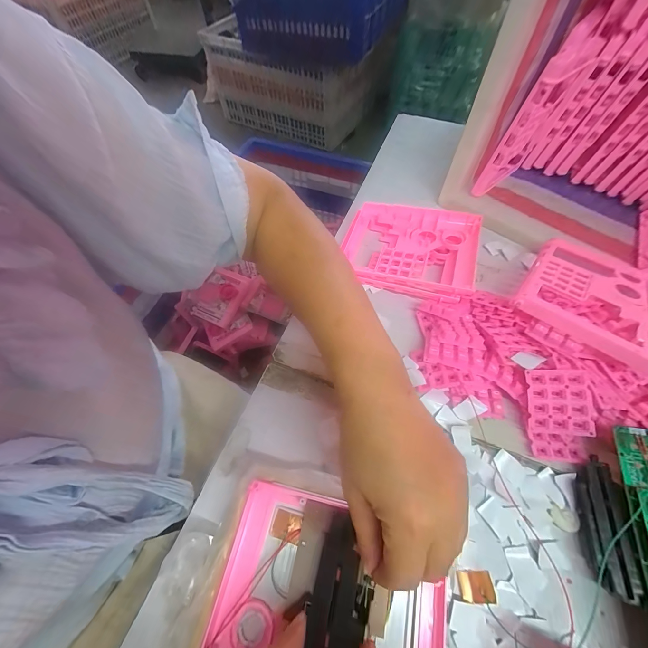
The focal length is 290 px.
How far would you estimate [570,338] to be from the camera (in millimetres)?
295

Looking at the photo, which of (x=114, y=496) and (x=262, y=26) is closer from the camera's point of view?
(x=114, y=496)

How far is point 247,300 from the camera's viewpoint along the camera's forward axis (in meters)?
0.847

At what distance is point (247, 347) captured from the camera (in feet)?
2.803

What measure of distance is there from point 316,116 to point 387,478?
1.924 meters

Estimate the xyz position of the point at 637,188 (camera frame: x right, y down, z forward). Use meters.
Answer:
(0.453, -0.195, 0.422)

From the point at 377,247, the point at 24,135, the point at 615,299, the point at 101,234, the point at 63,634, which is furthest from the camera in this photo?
the point at 377,247

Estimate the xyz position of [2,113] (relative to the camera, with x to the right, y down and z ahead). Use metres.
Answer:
(-0.146, -0.095, 0.132)

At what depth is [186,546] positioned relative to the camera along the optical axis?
23.9 cm

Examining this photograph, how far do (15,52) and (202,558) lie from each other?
1.096 ft

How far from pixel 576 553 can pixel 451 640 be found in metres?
0.132

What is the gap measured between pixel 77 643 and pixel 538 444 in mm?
469

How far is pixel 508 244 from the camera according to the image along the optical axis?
1.410ft

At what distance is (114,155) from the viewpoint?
6.63 inches

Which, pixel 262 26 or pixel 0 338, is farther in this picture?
pixel 262 26

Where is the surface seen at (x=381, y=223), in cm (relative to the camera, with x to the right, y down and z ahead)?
(8.4, -14.9, 43.1)

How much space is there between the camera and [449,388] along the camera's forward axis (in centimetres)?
31.0

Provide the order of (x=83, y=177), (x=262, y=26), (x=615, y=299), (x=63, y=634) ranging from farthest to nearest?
1. (x=262, y=26)
2. (x=615, y=299)
3. (x=63, y=634)
4. (x=83, y=177)

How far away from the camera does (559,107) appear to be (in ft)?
1.332

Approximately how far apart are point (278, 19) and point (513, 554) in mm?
1801

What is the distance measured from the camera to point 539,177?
1.592 feet

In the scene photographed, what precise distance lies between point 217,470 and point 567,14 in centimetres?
66.3
